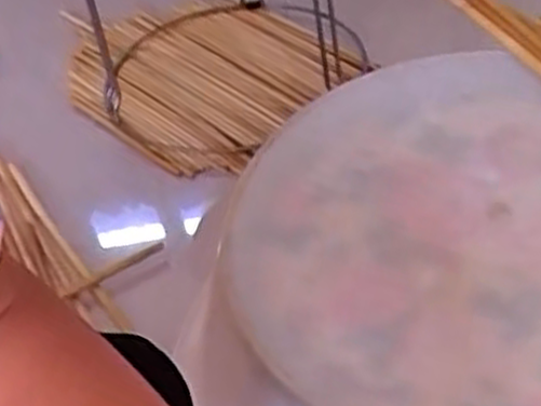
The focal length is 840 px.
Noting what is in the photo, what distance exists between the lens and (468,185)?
517mm

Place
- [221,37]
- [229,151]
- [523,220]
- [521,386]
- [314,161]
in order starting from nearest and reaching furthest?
[521,386]
[523,220]
[314,161]
[229,151]
[221,37]

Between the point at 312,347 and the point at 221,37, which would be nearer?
the point at 312,347

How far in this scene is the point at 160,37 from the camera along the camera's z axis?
4.179 ft

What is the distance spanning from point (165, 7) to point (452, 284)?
94.8cm

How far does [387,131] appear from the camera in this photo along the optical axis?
1.873 ft

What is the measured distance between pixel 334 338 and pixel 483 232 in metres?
0.114

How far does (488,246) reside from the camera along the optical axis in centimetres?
47.8

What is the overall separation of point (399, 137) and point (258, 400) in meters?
0.212

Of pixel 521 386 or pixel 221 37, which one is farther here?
pixel 221 37

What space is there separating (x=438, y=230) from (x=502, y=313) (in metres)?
0.073

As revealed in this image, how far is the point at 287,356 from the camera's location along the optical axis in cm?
44.0

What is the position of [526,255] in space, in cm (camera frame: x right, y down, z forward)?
(14.6, 3.1, 46.6)

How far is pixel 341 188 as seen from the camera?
540 mm

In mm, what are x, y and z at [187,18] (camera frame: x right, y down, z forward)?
(-119, -272, 1271)

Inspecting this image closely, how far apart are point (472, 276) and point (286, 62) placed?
737mm

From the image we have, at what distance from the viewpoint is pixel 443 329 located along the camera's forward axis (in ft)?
1.446

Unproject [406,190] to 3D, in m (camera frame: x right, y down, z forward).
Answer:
(0.087, -0.008, 0.530)

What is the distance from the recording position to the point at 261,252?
1.648 feet

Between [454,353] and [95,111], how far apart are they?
0.803m

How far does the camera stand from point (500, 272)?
0.464 m

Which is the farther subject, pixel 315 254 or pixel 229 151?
pixel 229 151

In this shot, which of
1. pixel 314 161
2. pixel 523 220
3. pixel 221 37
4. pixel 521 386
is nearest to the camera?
pixel 521 386
